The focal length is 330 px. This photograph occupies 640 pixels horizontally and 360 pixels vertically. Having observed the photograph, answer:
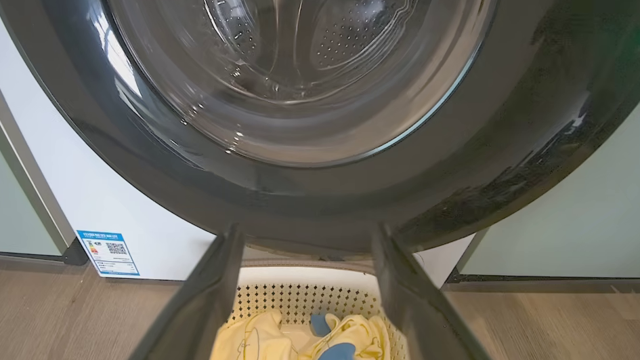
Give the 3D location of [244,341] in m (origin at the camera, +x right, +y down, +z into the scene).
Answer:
(-0.101, 0.219, 0.443)

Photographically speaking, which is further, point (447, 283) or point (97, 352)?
point (447, 283)

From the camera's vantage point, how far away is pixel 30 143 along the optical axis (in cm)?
37.8

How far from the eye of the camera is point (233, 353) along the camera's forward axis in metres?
0.437

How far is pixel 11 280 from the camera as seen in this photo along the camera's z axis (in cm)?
57.2

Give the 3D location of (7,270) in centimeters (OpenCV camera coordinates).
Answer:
(-59.1, 17.0, 58.9)

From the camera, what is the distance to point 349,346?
435 mm

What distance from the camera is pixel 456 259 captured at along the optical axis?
0.542 metres

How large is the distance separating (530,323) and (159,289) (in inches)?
26.67

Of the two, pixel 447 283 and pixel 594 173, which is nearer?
pixel 594 173

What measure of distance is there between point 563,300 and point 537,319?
93 mm

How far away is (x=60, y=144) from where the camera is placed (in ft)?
1.241

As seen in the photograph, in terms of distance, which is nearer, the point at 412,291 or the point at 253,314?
the point at 412,291

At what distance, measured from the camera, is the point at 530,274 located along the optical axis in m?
0.584

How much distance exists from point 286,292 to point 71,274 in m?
0.422

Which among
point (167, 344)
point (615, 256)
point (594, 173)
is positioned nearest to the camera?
point (167, 344)

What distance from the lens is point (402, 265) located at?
0.272 ft

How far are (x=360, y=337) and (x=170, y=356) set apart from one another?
1.418 ft

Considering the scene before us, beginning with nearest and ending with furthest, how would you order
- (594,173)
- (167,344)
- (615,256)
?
(167,344) < (594,173) < (615,256)

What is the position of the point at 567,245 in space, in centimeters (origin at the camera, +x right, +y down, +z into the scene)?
(39.7, 10.6, 53.4)

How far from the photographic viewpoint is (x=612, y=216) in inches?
19.34

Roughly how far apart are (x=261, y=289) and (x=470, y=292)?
1.348ft

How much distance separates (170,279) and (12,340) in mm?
259
